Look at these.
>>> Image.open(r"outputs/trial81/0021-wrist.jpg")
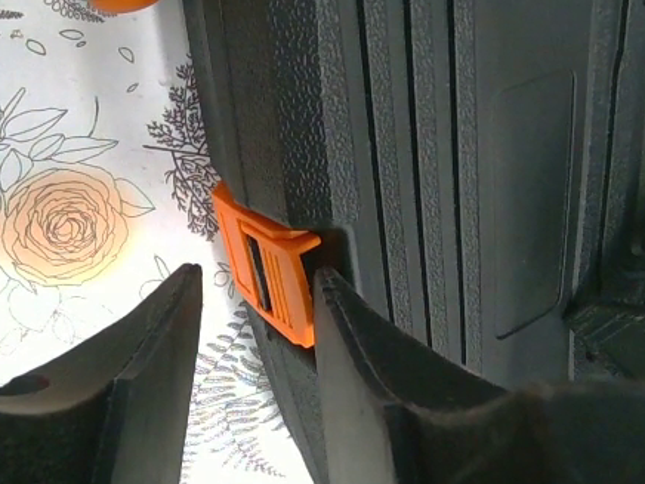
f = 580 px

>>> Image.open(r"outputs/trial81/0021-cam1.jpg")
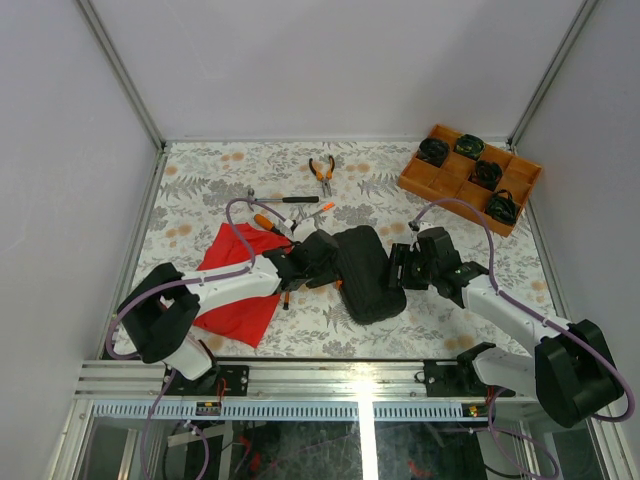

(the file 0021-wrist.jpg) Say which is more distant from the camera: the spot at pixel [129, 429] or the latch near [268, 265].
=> latch near [268, 265]
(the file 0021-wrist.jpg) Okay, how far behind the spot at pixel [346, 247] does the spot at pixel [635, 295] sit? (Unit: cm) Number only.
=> 7.9
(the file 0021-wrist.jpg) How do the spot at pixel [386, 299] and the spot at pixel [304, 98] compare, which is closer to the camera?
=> spot at pixel [304, 98]
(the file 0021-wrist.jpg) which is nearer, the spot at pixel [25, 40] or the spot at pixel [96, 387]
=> spot at pixel [96, 387]
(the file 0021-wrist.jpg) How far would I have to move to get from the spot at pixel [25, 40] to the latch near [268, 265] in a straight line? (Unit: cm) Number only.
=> 8.9
